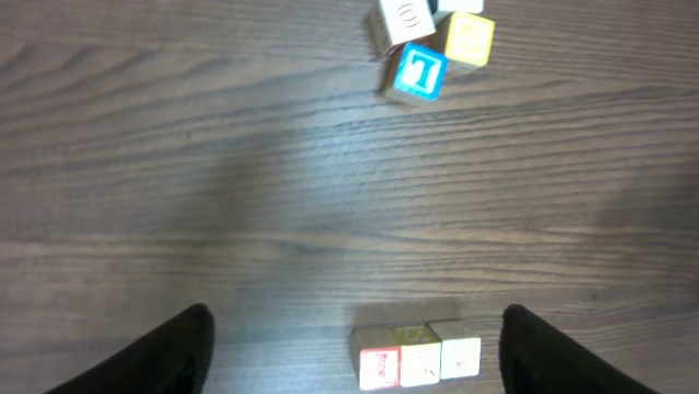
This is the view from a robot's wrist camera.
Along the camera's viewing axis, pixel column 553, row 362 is 70 mm out.
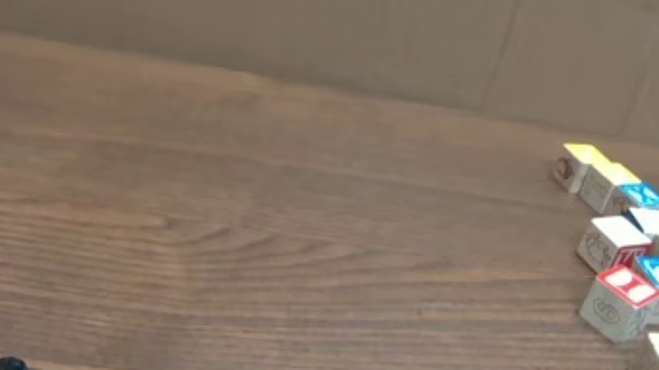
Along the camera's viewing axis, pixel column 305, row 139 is 511 mm out.
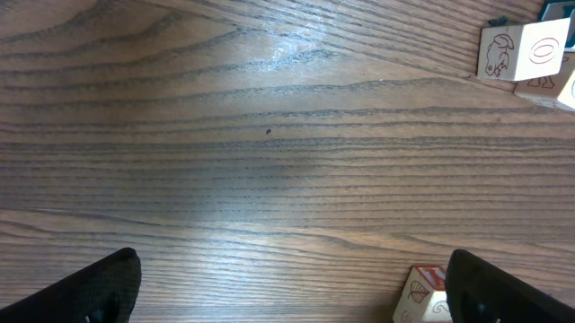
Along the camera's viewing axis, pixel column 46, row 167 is 159 mm out.
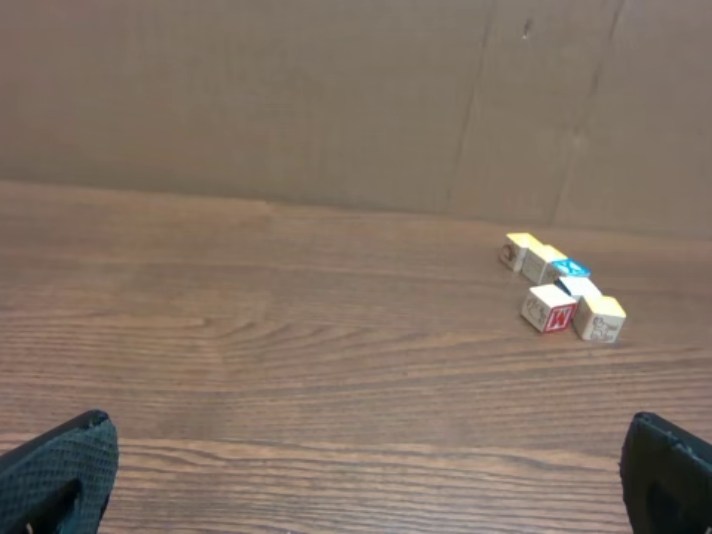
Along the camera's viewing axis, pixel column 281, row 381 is 341 mm out.
